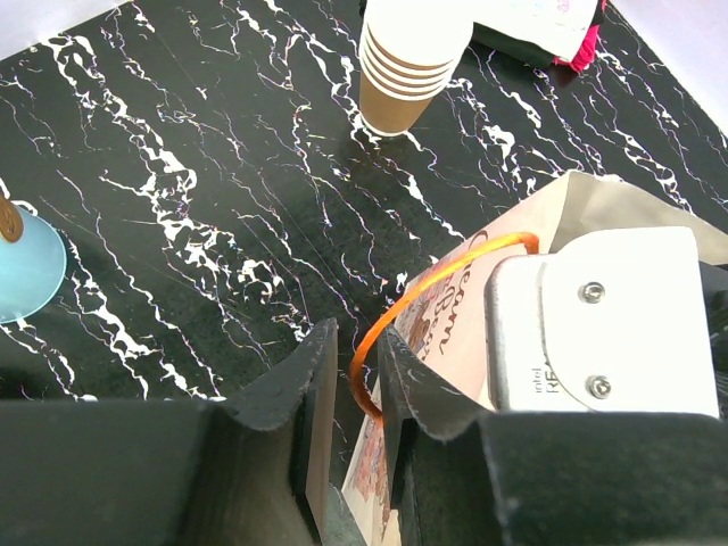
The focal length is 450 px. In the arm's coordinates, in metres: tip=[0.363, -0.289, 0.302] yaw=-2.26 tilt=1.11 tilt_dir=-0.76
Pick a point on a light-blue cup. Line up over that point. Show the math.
Light-blue cup: at (23, 273)
Going straight down, the gripper lands at: (314, 368)
Gap right in the picture ~ -0.240 m
Gap up in the picture ~ 0.067 m
Picture right, in the arm's axes = (cos(yaw), sin(yaw)) = (cos(-2.26), sin(-2.26)) = (-0.636, -0.772)
Picture up, in the arm's axes = (-sin(yaw), cos(yaw)) = (0.772, -0.636)
Move = gap right * picture right + gap up * picture up = -0.240 * (-0.636, -0.772) + 0.067 * (0.772, -0.636) = (0.204, 0.143) m
New position = tip + move = (0.363, -0.289) + (0.204, 0.143) = (0.567, -0.146) m
Length of the move = sqrt(0.204**2 + 0.143**2) = 0.249 m
Lined up before moving (within 0.02 m)? 0.249 >= 0.02, so no
